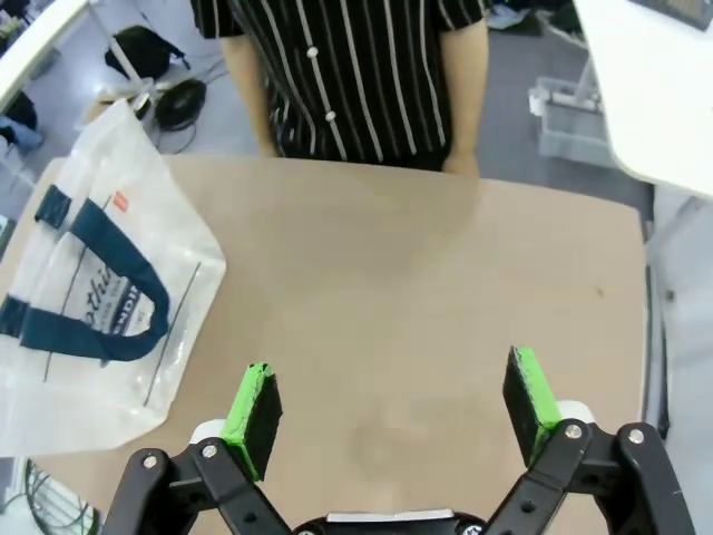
- what is distance of the point at (x=158, y=126) to the camera
Measure in millimetres. Answer in a sentence.
- The depth of the point at (x=158, y=126) is 2043 mm.
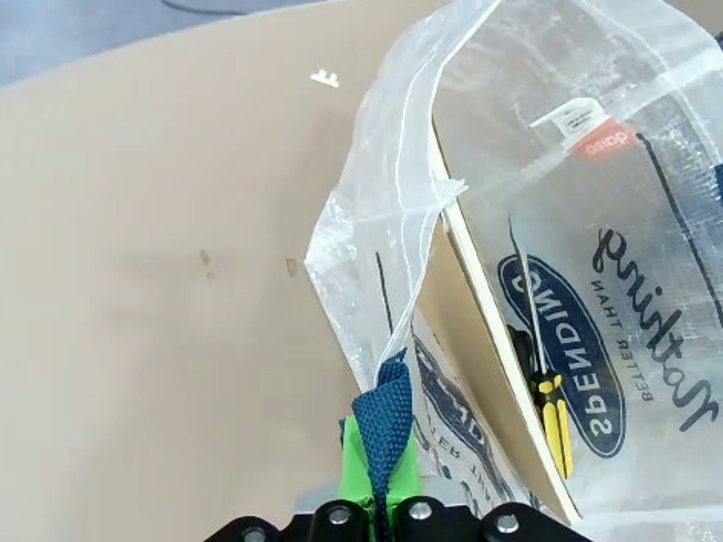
- what is distance of the navy strap at (x=385, y=426) to the camera
Measure in millimetres. Answer in a sentence.
- The depth of the navy strap at (x=385, y=426) is 124 mm.
